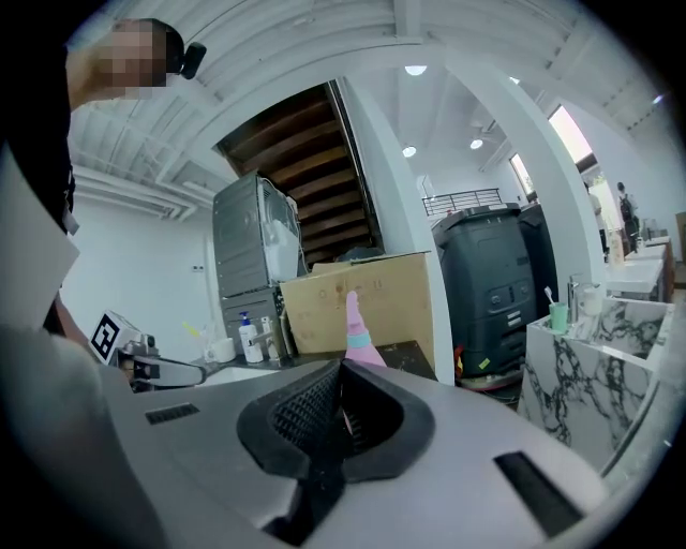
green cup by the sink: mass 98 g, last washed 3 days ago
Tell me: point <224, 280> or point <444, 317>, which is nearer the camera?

point <444, 317>

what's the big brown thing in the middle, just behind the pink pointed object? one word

Box

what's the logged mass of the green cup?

98 g

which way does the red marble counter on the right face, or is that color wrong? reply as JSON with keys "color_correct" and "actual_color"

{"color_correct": false, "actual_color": "white with black veining"}

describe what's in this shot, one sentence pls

A fisheye view past a gripper shows a pink pointed object with a light blue band, a cardboard box, pump bottles, large dark bins and a marbled sink counter in a white-walled room with a wooden staircase overhead.

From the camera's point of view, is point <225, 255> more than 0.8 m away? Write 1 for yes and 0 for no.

1

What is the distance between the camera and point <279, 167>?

1.560 m

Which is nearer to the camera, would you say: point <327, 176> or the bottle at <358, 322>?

the bottle at <358, 322>

